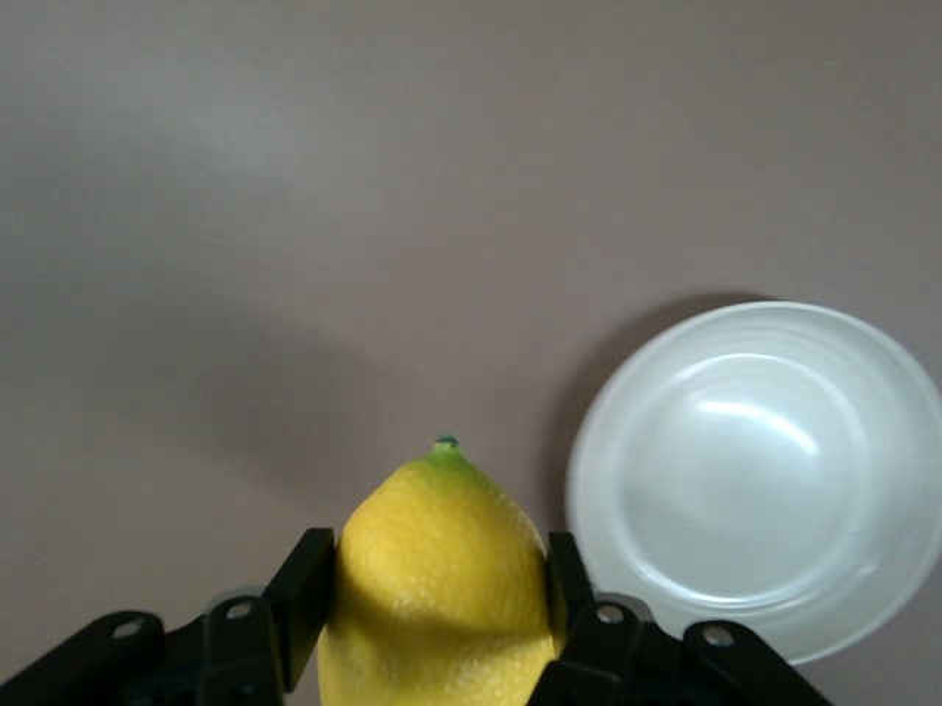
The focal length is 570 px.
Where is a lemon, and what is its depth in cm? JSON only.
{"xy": [439, 617], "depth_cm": 12.8}
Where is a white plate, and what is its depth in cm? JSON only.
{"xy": [754, 484], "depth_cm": 31.0}
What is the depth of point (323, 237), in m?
0.299
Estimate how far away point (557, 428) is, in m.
0.313
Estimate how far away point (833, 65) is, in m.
0.289
